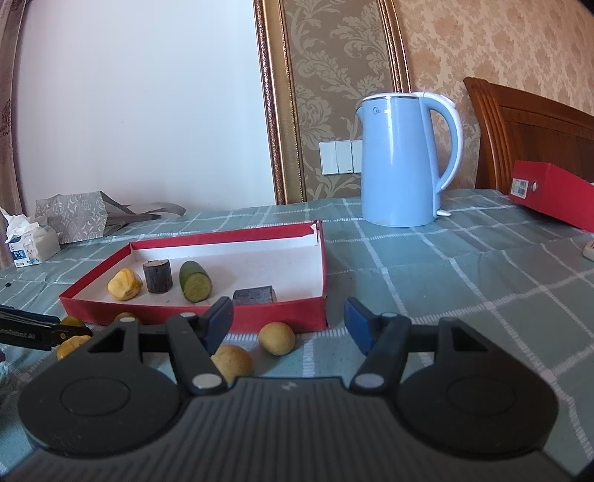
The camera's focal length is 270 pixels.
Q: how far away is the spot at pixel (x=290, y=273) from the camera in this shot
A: 332 mm
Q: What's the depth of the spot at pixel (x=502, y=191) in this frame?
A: 633 mm
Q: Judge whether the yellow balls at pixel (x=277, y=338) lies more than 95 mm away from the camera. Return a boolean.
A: true
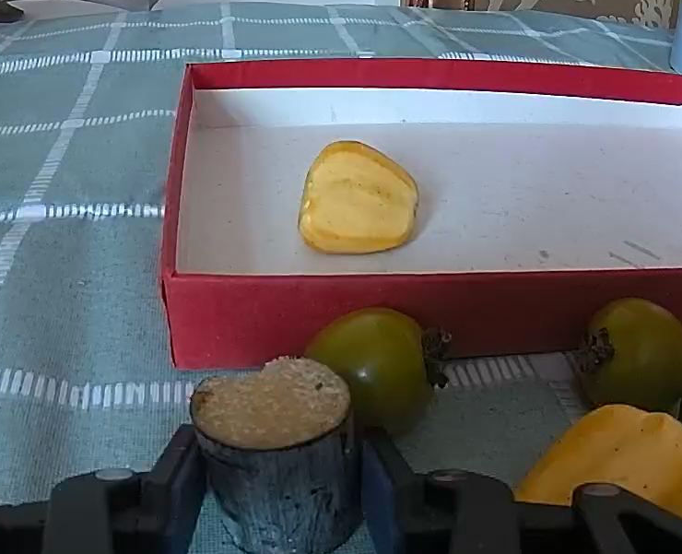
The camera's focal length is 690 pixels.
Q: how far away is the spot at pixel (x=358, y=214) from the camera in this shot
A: 241 mm
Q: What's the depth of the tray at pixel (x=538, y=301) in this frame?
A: 198 mm
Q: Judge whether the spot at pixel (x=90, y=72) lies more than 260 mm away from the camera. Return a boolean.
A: true
